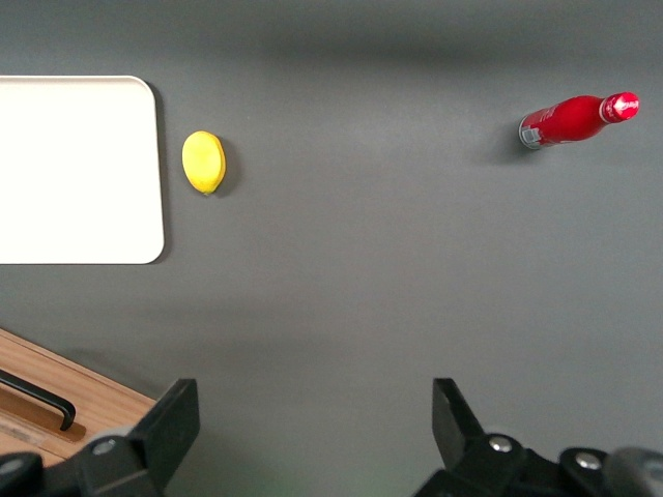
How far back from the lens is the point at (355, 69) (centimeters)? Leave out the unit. 56.7
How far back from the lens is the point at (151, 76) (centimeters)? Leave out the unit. 56.6
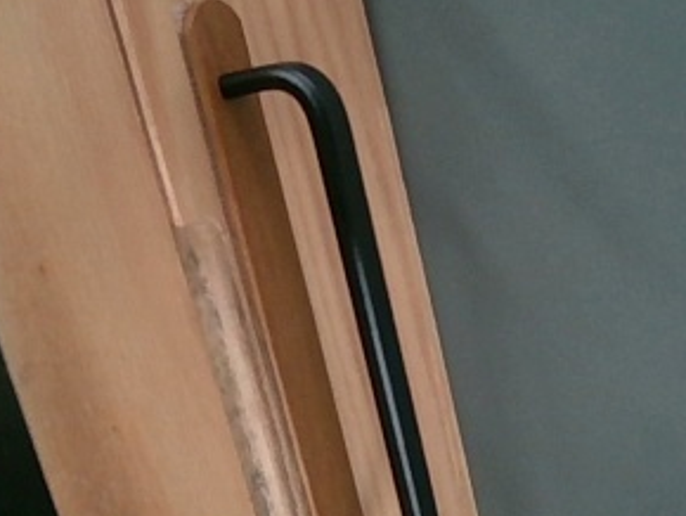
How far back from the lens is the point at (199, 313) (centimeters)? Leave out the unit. 24.4
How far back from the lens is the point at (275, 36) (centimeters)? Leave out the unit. 29.8
